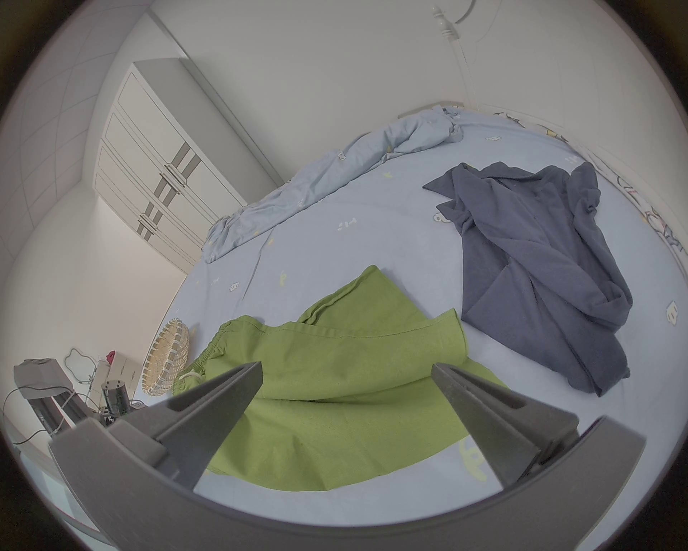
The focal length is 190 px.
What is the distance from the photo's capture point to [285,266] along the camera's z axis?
45.6cm

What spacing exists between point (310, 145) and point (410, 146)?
112.3 centimetres

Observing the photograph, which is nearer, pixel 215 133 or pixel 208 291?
pixel 208 291

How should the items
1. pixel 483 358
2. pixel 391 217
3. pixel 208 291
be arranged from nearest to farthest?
pixel 483 358 → pixel 391 217 → pixel 208 291

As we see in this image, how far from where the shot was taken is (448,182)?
1.142 feet

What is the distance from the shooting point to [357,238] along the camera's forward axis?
38.6 cm

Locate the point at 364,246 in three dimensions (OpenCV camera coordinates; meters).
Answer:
(0.041, -0.056, 0.356)

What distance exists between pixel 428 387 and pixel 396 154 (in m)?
0.690

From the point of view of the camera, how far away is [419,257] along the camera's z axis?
28.0 cm

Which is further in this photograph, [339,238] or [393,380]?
[339,238]

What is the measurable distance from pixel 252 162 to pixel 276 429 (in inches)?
69.46

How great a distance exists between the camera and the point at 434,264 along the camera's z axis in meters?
0.259

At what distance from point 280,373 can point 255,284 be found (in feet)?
1.056

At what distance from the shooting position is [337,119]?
1154 mm

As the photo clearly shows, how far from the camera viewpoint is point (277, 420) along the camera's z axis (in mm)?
189

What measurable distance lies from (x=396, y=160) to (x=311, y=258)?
0.449 metres

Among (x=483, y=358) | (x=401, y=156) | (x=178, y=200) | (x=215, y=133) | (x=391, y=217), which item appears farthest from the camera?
(x=178, y=200)

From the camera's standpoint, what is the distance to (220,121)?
103.0cm

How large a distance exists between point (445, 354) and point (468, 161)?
487 mm

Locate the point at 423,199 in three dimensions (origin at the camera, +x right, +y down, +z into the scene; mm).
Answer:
(170, -161, 361)

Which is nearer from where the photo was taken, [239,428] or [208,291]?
[239,428]

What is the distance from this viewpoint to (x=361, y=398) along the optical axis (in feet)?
0.598

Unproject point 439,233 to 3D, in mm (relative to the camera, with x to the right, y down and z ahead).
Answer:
(161, -71, 289)
